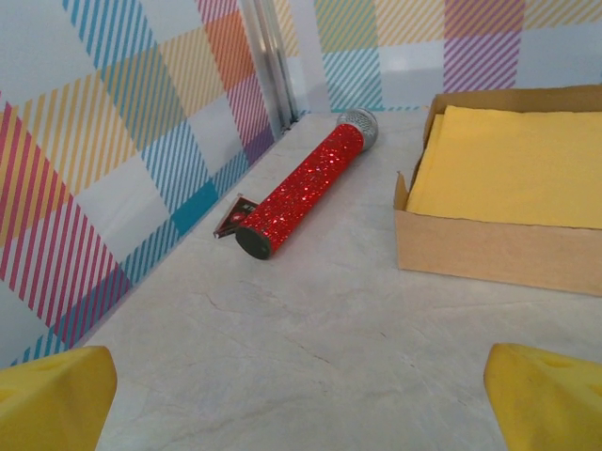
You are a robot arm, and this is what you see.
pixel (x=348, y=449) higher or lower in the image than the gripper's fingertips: lower
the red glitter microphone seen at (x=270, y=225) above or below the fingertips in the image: above
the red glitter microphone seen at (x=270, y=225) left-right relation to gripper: left
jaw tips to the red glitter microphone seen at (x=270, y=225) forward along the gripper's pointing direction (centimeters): 21.4
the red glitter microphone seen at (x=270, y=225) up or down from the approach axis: down
